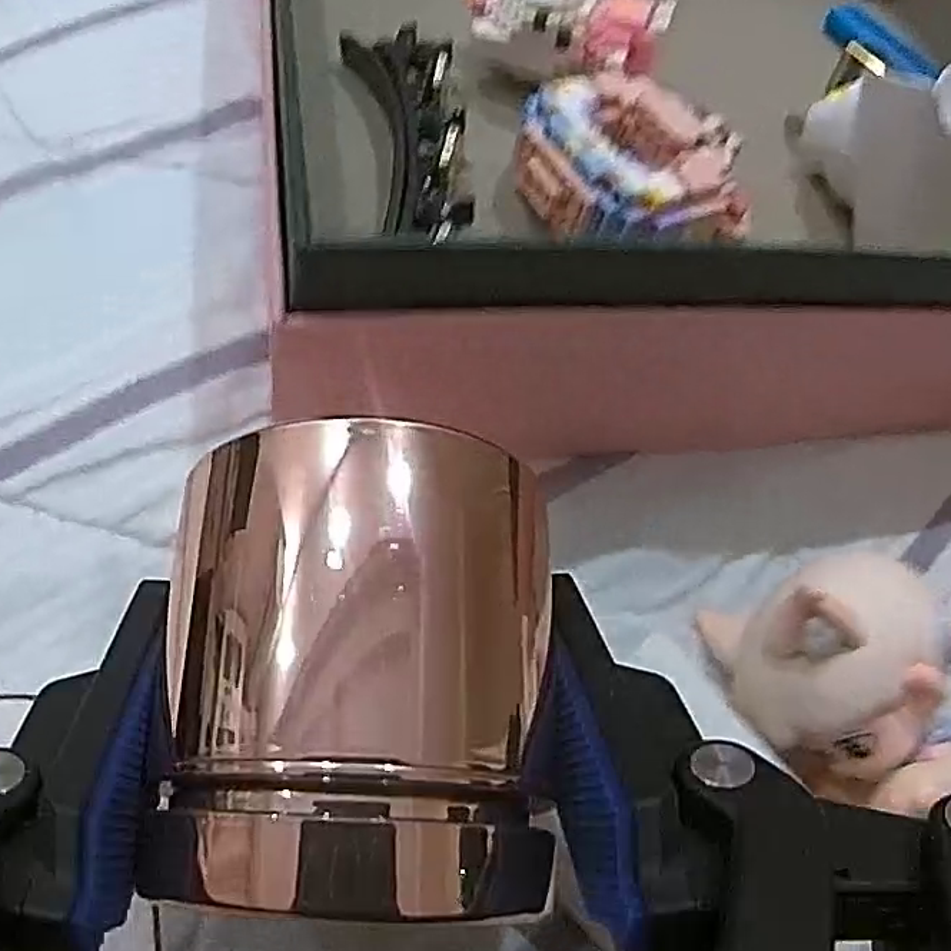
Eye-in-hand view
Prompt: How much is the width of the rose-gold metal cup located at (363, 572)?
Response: ~4.1 cm.

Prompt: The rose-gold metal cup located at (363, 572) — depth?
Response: ~8.8 cm.

